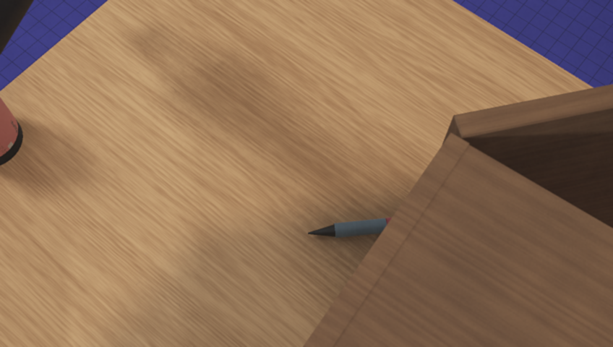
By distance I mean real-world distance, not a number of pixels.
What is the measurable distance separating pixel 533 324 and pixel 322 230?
1.284 ft

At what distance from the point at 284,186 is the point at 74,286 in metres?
0.228

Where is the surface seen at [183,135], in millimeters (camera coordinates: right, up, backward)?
(-132, 41, -764)

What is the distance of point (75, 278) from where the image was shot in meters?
0.695

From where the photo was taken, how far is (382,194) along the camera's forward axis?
2.416 ft

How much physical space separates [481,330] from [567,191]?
19.4 centimetres

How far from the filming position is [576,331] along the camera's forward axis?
12.80 inches

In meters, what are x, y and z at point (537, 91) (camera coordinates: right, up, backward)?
(0.256, 0.091, -0.792)

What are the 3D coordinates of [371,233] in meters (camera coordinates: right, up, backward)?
(0.065, -0.060, -0.710)

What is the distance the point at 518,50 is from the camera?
2.675 feet

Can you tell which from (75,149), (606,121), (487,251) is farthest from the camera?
(75,149)

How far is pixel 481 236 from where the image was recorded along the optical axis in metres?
0.344

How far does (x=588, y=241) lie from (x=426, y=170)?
0.084 m

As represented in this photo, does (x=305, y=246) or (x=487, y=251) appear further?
(x=305, y=246)

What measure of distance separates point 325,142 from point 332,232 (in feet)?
0.354

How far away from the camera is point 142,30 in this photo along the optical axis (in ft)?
2.697

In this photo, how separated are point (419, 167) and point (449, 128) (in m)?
0.369

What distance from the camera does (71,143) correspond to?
75.8cm

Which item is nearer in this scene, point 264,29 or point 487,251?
point 487,251

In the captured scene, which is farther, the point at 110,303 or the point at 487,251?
the point at 110,303

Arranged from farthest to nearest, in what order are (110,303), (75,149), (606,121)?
(75,149), (110,303), (606,121)

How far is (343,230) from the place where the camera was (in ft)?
2.311

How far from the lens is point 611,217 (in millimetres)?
568
